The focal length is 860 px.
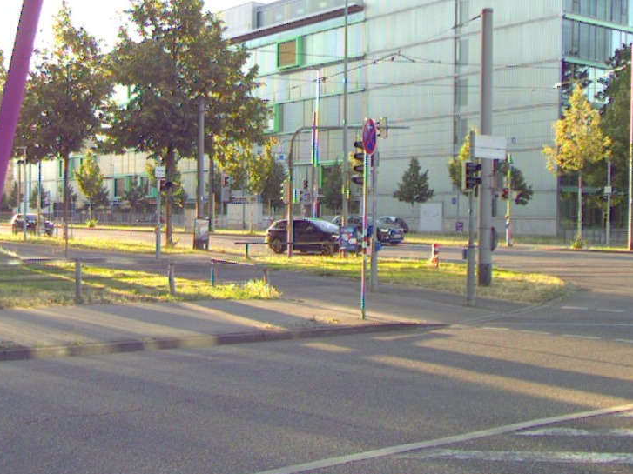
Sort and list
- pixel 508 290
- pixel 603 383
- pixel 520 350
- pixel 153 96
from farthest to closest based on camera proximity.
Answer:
pixel 153 96 > pixel 508 290 > pixel 520 350 > pixel 603 383

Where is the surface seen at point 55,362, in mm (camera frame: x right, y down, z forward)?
(-2801, 1314, 8937)

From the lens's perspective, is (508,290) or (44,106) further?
(44,106)

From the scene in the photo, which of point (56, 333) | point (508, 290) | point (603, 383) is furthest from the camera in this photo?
point (508, 290)

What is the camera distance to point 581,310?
17.0 m

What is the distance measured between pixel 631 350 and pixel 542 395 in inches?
148

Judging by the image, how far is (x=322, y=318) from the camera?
13.6m

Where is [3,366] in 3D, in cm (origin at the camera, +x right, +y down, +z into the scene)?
(-330, 134, 866)

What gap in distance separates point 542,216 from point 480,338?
70.3 meters

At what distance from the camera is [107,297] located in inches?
576

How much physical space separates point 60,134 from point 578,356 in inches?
1557

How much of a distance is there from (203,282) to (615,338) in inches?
360

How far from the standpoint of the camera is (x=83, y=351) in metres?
10.0

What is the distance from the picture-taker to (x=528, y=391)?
8.56 meters

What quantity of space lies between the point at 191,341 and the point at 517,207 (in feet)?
242

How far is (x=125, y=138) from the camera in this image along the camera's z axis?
38648mm

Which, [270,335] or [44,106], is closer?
[270,335]

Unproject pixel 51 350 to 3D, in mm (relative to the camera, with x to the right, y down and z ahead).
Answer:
(-3148, 1325, 9895)

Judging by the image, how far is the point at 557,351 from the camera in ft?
37.6

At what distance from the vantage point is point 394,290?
1957 centimetres

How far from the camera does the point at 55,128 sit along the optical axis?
4509 centimetres

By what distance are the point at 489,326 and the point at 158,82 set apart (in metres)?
25.5

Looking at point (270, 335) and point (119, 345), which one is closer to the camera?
point (119, 345)
